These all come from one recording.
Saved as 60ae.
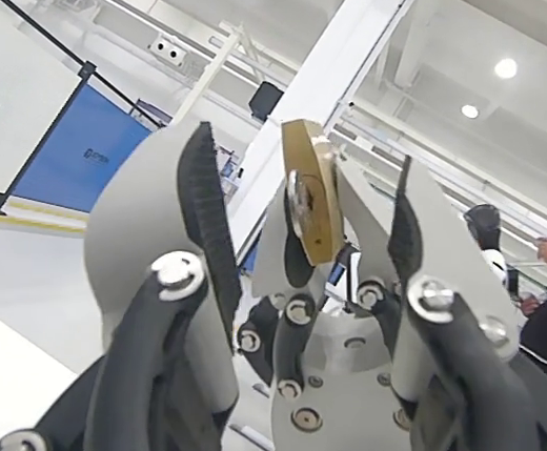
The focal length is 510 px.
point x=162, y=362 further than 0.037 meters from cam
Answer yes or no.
yes

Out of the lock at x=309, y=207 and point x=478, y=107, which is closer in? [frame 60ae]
lock at x=309, y=207

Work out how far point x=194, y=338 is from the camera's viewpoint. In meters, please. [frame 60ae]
0.10

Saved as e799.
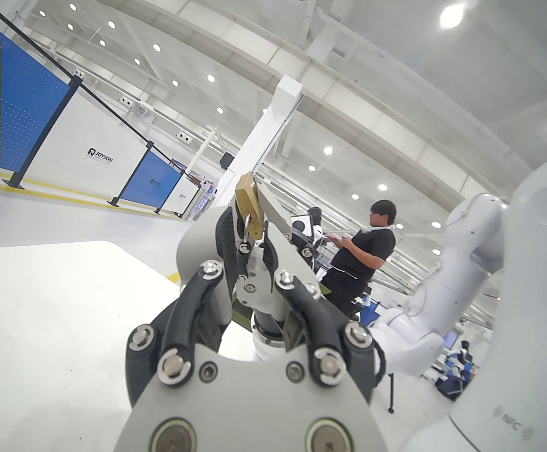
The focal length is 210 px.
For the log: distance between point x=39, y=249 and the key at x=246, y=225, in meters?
0.53

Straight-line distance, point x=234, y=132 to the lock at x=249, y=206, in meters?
7.58

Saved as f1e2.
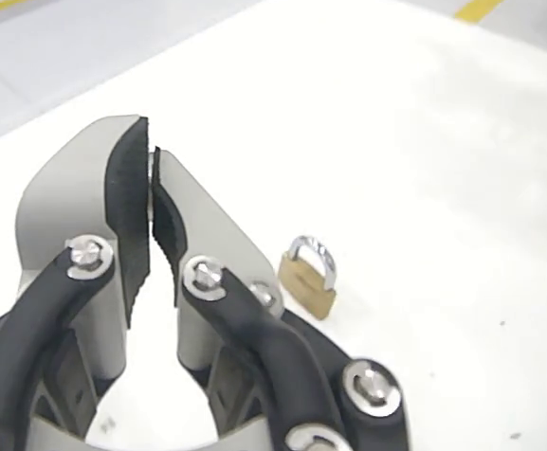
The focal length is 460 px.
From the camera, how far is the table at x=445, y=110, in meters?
0.53

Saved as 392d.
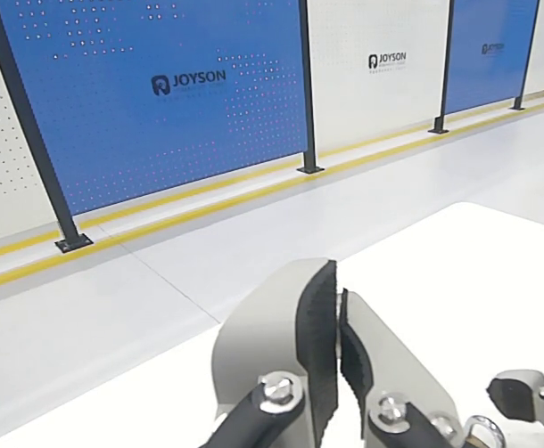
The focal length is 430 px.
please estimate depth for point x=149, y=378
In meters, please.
0.45

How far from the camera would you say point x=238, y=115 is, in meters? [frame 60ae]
6.65

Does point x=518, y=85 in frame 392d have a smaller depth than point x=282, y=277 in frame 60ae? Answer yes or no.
no

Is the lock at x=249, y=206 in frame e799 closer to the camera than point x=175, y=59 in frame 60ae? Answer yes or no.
yes

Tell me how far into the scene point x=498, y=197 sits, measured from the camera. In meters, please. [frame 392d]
2.35

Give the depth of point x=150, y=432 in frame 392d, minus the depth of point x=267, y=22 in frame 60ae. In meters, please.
-6.38

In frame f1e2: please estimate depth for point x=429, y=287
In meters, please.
0.38

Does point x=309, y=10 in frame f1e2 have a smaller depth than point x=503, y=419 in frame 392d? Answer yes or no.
no

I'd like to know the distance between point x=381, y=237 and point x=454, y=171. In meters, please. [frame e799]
5.55

